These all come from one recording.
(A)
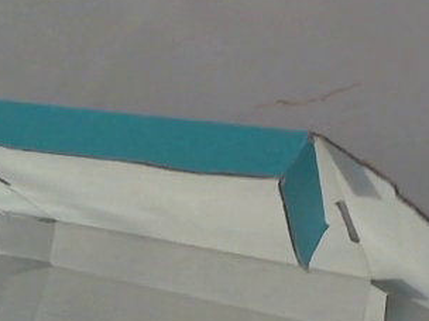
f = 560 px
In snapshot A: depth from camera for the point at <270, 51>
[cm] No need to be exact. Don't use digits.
Thirty-three centimetres
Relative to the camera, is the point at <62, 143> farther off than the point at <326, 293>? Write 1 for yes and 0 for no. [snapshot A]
0
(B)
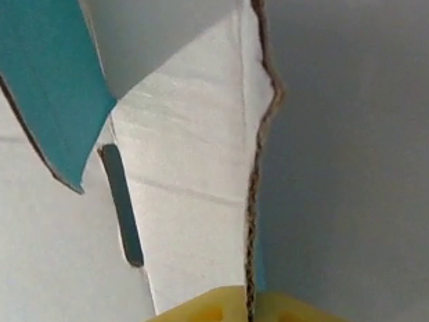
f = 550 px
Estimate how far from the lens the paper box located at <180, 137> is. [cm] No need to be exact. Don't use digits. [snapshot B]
Fourteen centimetres
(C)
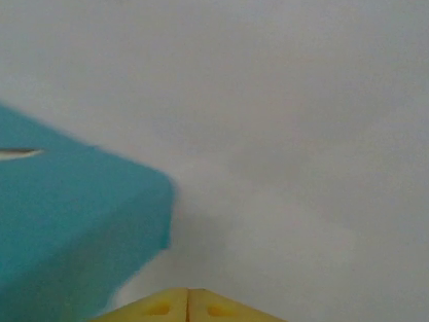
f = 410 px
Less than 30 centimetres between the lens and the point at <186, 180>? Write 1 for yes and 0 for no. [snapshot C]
1
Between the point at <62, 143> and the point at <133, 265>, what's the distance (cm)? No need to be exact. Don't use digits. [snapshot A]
Fourteen centimetres
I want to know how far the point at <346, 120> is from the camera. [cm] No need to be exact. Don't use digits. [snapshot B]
Thirteen centimetres
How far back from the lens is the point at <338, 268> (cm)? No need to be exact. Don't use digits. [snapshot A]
Twenty-seven centimetres
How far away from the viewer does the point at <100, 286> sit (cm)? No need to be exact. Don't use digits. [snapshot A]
Thirty-three centimetres
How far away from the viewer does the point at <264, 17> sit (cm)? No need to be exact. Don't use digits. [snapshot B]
Thirteen centimetres
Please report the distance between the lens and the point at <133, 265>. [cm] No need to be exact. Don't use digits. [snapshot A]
Thirty-three centimetres
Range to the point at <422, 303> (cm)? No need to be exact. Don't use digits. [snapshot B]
Thirteen centimetres
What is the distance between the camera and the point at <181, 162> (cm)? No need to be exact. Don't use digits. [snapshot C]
Sixteen centimetres
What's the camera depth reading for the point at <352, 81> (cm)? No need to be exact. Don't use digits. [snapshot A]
Thirty centimetres
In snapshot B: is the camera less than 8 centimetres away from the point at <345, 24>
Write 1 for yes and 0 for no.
0
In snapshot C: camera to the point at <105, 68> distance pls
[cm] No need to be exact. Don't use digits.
Sixteen centimetres
